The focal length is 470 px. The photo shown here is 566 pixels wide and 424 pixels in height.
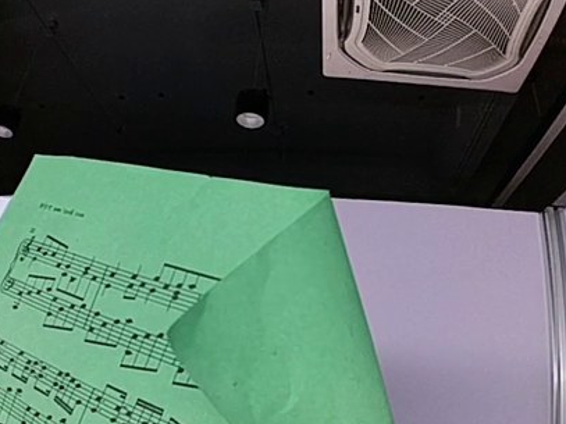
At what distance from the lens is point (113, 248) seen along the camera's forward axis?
5.85 inches

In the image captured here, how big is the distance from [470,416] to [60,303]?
1.717ft

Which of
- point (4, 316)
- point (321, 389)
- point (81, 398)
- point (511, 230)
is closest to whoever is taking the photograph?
point (321, 389)

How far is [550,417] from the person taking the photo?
0.506m

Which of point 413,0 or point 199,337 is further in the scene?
point 413,0

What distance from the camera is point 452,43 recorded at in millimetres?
1834

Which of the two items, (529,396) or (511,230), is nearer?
(529,396)

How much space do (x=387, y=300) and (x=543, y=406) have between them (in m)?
0.255

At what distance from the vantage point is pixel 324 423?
102 mm

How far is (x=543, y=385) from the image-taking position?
52.4 centimetres

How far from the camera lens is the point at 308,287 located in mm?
116

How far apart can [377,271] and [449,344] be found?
0.427 feet

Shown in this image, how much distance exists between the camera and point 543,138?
223.1 cm

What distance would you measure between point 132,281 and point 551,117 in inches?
96.02

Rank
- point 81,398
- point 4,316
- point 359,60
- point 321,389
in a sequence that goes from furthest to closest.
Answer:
point 359,60 → point 4,316 → point 81,398 → point 321,389

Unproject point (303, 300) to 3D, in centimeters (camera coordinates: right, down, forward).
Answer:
(0.5, 2.2, 11.5)

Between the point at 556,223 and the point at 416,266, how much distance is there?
225mm

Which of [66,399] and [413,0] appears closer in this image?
[66,399]

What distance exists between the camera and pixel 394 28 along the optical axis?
1.792m

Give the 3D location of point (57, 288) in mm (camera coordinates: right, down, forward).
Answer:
(-78, 25, 151)

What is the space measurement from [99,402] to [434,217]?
21.88 inches

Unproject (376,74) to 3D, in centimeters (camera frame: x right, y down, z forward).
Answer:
(42.3, -63.4, 209.5)

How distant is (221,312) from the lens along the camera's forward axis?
118mm
